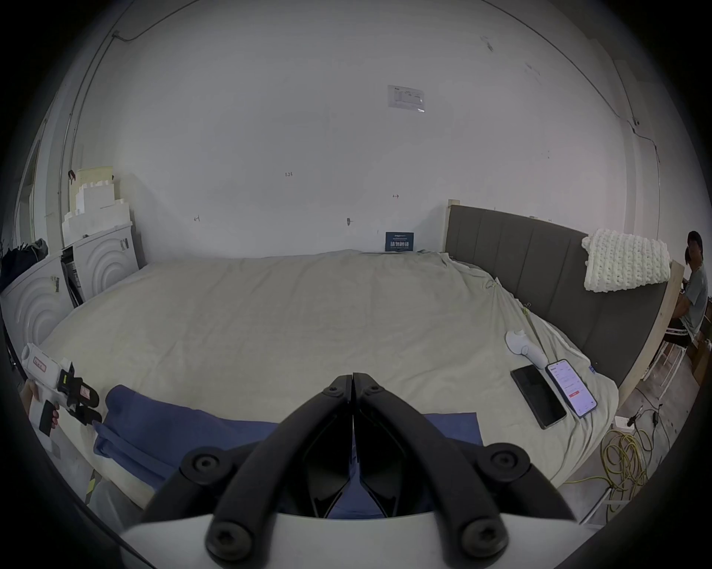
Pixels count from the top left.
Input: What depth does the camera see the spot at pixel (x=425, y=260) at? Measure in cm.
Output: 100.4 centimeters.
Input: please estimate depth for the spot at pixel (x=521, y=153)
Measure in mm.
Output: 1031 millimeters.
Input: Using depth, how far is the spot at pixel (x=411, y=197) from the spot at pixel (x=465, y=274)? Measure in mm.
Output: 604 millimeters.
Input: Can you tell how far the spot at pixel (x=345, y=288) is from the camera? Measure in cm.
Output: 72.3 centimeters.
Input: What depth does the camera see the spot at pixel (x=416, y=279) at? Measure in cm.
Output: 78.3 centimeters.
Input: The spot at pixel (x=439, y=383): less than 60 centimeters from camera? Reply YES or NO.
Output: YES.
